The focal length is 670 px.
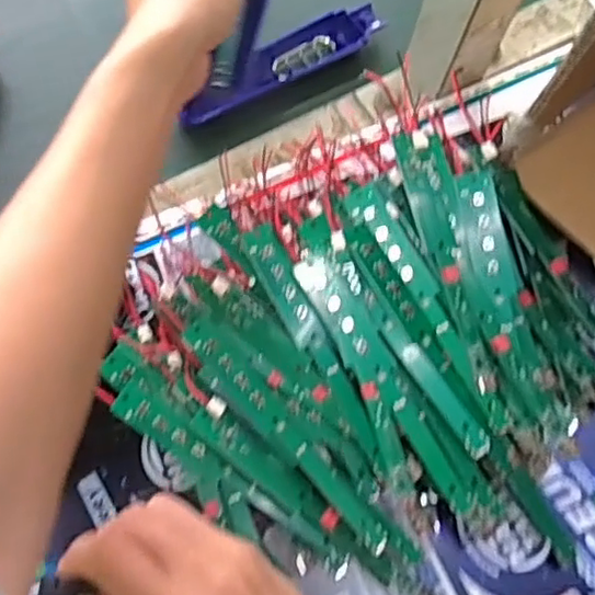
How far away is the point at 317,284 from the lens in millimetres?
364

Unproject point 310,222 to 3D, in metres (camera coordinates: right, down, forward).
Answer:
(0.005, -0.044, 0.381)

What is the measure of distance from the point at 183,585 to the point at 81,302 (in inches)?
5.00

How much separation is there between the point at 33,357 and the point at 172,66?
150 millimetres

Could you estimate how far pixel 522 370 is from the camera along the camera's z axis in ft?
1.233

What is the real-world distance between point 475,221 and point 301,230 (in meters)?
0.094

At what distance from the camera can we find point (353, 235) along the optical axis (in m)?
0.371

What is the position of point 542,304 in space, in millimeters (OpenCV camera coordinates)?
(133, -1, 407)

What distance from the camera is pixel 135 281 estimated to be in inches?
15.99

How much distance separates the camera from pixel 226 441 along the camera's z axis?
361mm

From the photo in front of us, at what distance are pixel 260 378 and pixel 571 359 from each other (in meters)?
0.168

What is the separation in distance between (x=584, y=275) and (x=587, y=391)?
0.076 metres

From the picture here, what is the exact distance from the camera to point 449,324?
373 mm

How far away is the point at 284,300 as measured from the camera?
0.365m

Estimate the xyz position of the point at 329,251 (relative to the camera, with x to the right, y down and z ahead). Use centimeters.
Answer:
(1.4, -2.7, 36.4)

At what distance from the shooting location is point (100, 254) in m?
0.265

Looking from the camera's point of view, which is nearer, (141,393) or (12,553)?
(12,553)

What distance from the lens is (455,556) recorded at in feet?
1.253

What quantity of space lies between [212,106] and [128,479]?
0.812 feet
